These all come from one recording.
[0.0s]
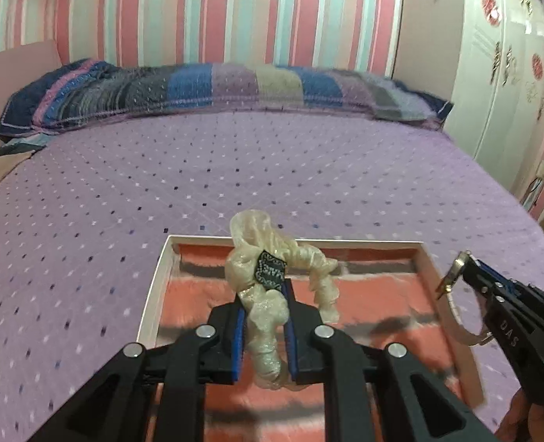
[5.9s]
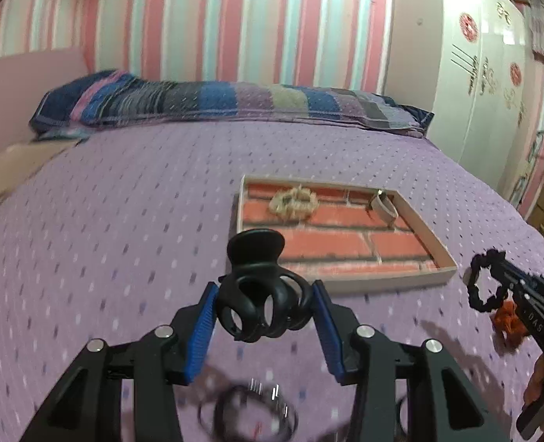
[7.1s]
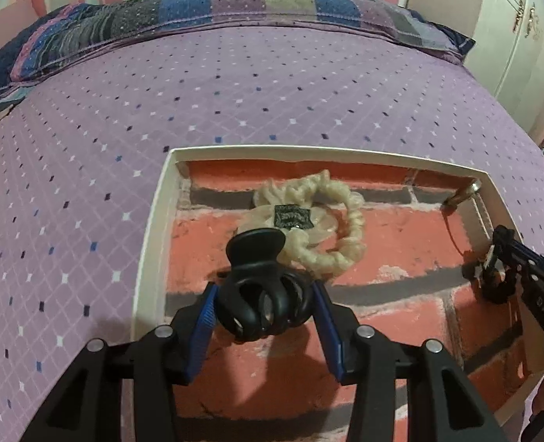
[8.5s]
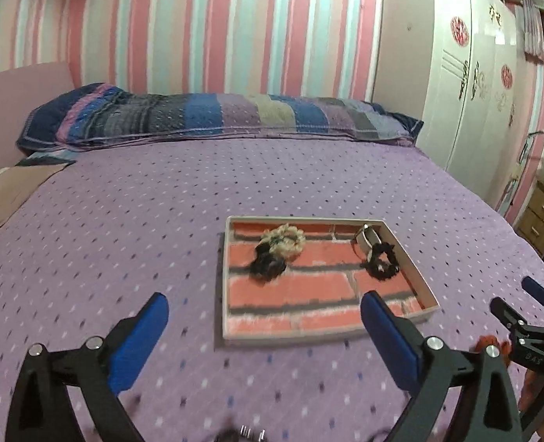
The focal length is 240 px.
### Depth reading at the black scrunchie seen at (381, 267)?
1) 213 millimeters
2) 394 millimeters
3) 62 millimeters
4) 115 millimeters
2

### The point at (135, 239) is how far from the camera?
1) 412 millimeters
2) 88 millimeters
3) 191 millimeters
1

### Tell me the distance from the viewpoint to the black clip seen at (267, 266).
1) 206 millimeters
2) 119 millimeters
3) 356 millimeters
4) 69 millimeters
3

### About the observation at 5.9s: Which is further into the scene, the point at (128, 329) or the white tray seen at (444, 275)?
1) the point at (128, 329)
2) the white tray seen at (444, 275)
2

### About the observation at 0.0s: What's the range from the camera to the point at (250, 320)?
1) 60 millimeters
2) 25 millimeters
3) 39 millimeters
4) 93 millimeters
4

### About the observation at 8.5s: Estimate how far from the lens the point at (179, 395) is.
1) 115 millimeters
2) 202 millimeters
2

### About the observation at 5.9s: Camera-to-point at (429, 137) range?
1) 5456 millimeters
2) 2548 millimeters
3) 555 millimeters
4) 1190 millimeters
4

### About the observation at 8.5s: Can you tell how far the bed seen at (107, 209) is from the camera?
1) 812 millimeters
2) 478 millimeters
2

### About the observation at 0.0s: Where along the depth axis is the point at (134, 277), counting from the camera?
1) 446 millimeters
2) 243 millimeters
2

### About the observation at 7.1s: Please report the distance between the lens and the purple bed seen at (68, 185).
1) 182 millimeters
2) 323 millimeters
1

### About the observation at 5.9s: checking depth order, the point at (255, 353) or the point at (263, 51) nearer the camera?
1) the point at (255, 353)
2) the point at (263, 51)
1

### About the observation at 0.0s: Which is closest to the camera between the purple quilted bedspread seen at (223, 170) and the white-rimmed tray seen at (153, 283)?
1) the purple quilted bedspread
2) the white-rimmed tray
2

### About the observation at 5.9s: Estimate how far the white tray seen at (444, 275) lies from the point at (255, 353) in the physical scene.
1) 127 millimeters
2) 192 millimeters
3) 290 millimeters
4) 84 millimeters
3

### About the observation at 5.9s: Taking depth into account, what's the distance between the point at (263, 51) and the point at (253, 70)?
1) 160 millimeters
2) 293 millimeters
1

